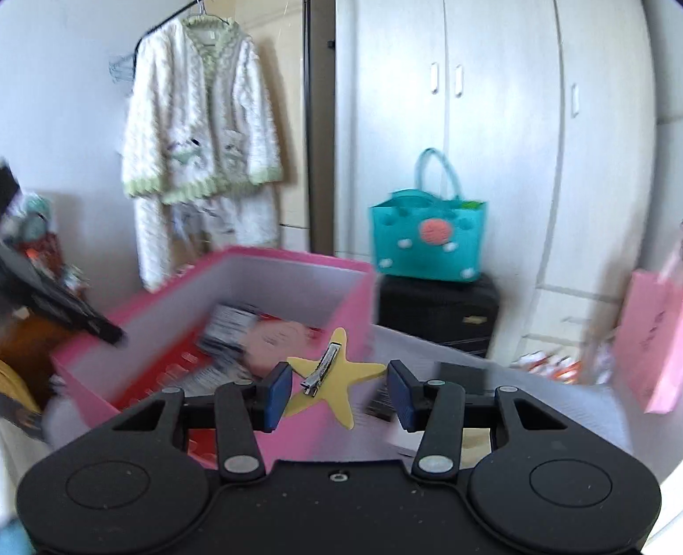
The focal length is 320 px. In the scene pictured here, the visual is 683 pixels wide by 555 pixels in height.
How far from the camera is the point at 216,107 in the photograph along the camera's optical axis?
37.12 inches

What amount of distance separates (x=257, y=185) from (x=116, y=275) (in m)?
0.87

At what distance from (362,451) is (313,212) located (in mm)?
1124

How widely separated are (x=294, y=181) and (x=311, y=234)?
0.741 feet

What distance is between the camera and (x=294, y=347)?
0.35 meters

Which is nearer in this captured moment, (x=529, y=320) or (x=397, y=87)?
(x=397, y=87)

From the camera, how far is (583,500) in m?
0.04

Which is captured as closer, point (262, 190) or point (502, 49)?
point (502, 49)

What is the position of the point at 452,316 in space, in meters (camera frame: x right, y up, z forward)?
(0.302, -0.105, 0.856)

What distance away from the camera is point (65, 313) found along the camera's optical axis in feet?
0.61

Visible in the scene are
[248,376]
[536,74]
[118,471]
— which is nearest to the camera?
[118,471]

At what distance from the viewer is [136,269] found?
1434mm

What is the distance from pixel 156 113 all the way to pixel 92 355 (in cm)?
84.4

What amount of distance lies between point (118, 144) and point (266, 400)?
1.60m

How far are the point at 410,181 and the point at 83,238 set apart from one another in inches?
54.39

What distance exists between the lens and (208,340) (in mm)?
362

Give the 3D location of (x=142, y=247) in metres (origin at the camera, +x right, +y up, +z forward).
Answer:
(-0.653, 0.107, 0.942)

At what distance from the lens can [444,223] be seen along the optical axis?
2.636ft

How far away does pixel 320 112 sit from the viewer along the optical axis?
3.524 ft

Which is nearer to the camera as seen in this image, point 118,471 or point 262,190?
point 118,471

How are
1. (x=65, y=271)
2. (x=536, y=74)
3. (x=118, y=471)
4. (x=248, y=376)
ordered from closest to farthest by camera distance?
1. (x=118, y=471)
2. (x=248, y=376)
3. (x=536, y=74)
4. (x=65, y=271)

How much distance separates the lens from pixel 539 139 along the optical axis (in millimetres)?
775

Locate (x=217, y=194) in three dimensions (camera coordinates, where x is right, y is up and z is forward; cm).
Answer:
(-41.5, 28.4, 103.2)
